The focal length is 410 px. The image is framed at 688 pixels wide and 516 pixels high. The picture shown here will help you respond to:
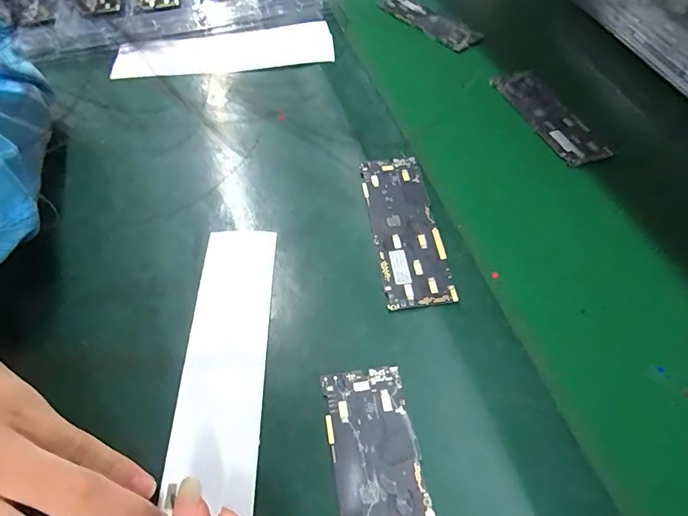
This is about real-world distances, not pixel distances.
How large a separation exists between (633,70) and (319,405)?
46.3 cm

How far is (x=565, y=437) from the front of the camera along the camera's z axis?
218 mm

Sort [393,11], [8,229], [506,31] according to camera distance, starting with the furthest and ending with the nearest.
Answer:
[506,31]
[393,11]
[8,229]

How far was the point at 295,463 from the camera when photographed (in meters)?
0.212

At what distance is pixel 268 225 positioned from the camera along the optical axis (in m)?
0.294

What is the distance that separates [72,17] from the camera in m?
0.426

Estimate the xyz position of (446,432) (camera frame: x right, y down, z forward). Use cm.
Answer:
(5.3, 9.1, 22.0)

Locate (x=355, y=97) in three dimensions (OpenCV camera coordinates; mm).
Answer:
(11, -145, 368)

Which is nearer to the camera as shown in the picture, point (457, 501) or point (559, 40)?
point (457, 501)

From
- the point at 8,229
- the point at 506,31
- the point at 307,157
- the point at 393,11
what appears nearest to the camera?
the point at 8,229

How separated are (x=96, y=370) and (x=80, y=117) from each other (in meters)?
0.240

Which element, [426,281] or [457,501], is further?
[426,281]

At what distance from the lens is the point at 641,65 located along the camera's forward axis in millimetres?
423

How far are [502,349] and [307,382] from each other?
0.112 meters

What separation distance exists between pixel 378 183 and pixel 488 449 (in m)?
0.187

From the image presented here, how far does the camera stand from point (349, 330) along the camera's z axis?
0.827ft

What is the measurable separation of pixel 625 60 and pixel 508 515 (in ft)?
1.514

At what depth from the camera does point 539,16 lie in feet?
1.743

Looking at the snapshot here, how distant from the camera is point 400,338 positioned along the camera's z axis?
0.248 meters

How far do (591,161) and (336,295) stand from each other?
24.5 centimetres

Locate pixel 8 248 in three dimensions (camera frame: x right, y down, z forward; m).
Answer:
(-0.191, -0.005, 0.230)

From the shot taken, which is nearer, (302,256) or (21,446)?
(21,446)

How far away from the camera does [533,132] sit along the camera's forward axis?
0.363 metres
